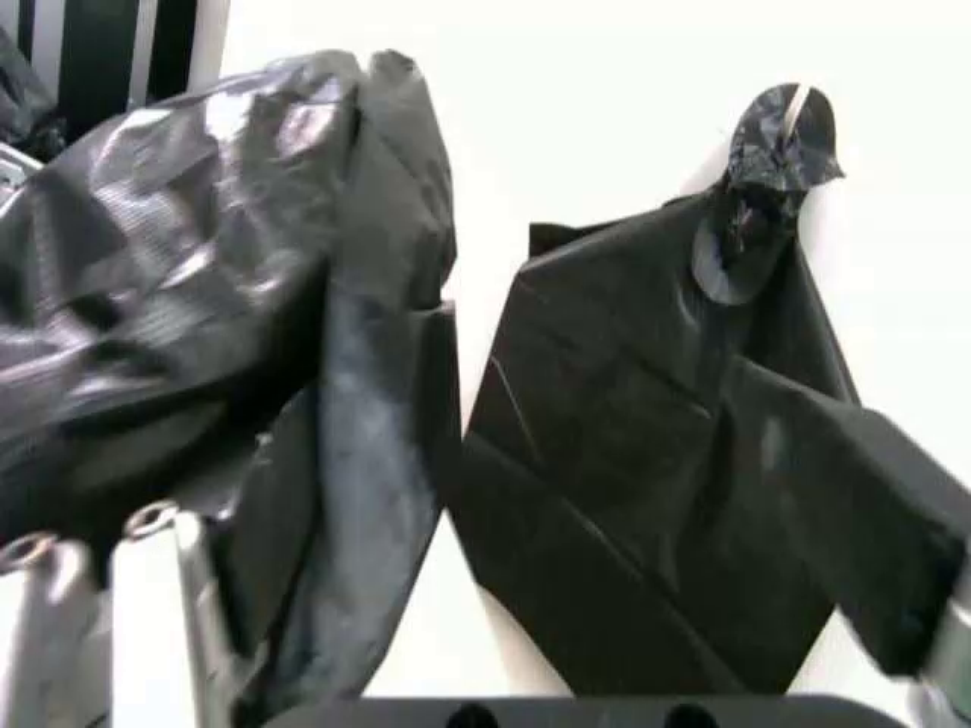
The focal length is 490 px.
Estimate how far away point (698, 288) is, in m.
0.375
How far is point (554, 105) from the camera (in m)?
0.451
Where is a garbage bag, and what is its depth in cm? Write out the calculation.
Pixel: (683, 484)
Opposite edges: (455, 516), (849, 377)
Size in pixels = √((849 - 455)² + (516 - 377)²) = 418 px
Physical size ≈ 34.6 cm
Distance from the camera = focal length · physical size / size in pixels = 490 · 34.6 / 418 = 40.6 cm
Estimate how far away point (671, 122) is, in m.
0.397
